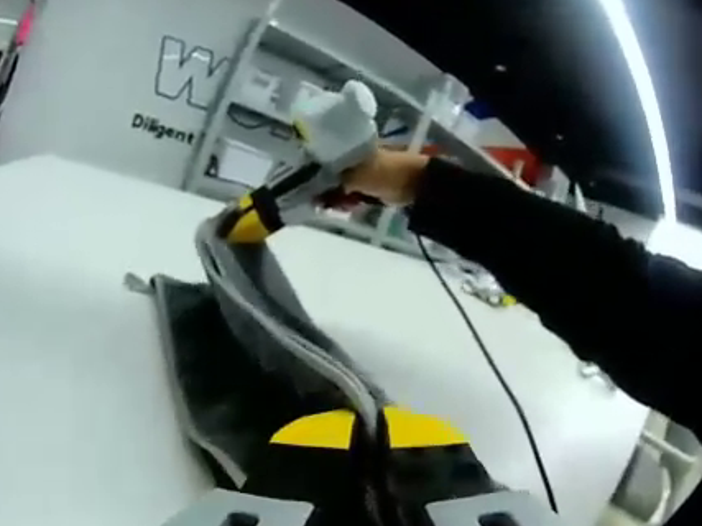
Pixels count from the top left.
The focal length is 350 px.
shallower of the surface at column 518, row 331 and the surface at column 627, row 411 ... the surface at column 627, row 411
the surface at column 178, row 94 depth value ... 2184 millimeters
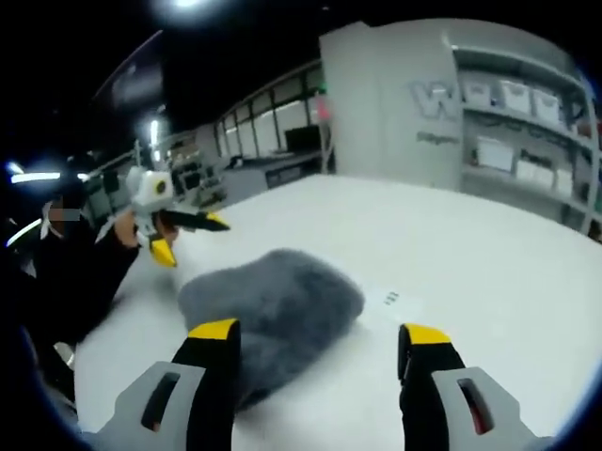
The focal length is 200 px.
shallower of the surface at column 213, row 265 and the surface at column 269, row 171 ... the surface at column 213, row 265
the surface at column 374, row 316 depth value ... 230 millimeters
